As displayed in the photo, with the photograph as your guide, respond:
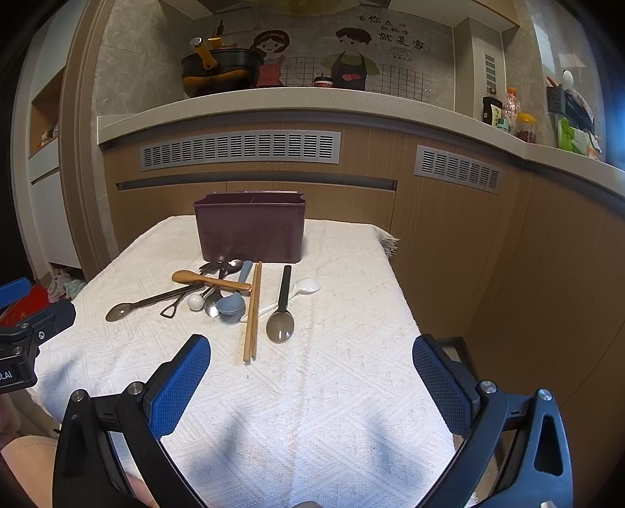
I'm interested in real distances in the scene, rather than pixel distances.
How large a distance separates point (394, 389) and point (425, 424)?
50 mm

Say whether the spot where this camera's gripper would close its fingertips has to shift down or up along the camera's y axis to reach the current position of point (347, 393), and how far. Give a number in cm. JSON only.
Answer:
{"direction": "down", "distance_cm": 8.3}

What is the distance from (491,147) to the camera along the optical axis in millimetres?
460

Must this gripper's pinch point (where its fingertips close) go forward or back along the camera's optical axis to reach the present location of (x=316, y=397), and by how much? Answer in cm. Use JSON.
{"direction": "forward", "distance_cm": 6.8}

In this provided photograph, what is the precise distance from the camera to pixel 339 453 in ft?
0.484

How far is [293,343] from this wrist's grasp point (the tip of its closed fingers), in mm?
137

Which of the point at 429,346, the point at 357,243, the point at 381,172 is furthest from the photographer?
the point at 381,172

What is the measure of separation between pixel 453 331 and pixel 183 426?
0.913m

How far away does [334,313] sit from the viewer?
30.3 cm

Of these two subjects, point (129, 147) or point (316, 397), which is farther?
point (129, 147)

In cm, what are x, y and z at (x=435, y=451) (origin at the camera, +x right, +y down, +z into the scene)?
(10.7, 15.9, 13.8)

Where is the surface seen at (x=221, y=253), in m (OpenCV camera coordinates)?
(-0.154, -0.021, 0.395)

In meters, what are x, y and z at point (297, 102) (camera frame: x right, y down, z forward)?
(-0.030, -0.369, 0.457)

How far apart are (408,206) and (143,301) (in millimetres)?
611

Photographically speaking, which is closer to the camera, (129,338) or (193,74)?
(129,338)

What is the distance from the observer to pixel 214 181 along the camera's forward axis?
0.589 meters

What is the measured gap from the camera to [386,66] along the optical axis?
2.600 ft

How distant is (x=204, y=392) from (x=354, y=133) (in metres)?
0.573

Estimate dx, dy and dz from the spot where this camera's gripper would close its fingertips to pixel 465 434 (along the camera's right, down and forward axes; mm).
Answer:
(49, 19, -77)

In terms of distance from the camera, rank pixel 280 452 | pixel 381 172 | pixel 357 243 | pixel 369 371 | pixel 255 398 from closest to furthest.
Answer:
pixel 280 452 → pixel 255 398 → pixel 369 371 → pixel 357 243 → pixel 381 172

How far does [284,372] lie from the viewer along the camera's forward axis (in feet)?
0.722

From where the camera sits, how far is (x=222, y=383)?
20.1 cm

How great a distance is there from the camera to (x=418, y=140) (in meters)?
0.494

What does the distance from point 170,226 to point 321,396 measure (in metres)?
0.550

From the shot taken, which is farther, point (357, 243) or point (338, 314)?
point (357, 243)

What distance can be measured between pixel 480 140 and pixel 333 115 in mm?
388

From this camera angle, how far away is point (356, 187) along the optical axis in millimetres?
569
